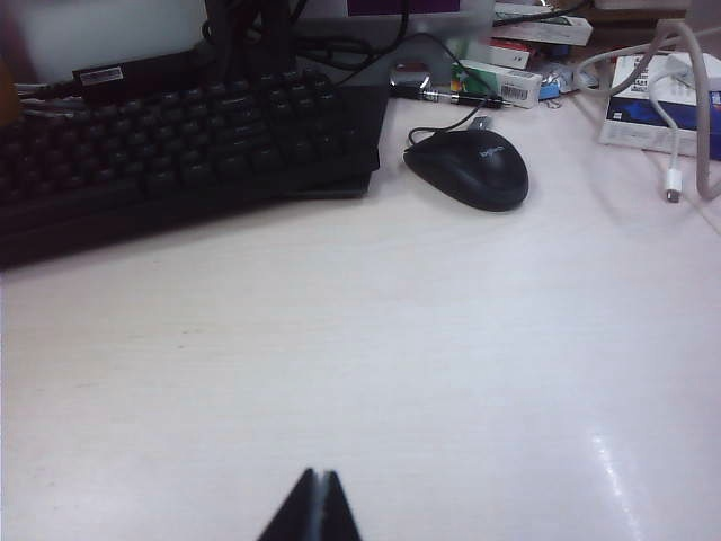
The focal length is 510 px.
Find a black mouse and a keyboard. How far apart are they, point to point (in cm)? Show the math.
Black mouse: at (474, 166), depth ≈ 36.1 cm
Keyboard: at (110, 171), depth ≈ 34.7 cm
Difference in the image plane ≈ 24.9 cm
Depth difference = 36.1 - 34.7 = 1.4 cm
Distance = sqrt(difference in the image plane^2 + depth difference^2) = sqrt(24.9^2 + 1.4^2) = 24.9 cm
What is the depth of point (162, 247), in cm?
35.2
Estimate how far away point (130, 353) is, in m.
0.28
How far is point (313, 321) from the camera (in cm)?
29.0
